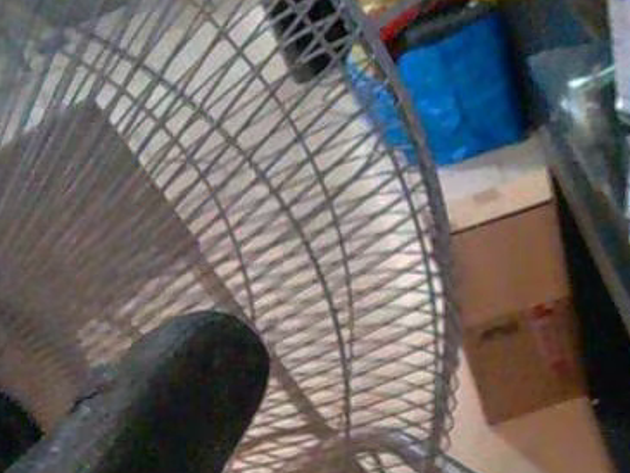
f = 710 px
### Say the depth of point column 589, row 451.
88.8 cm.

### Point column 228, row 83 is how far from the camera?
23.5 cm.

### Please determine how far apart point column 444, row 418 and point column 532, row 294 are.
63.1 cm.

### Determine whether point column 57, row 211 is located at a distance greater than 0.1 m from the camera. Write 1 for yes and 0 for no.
1

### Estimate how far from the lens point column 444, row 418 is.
30.1 cm.

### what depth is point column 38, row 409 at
22.2 cm.

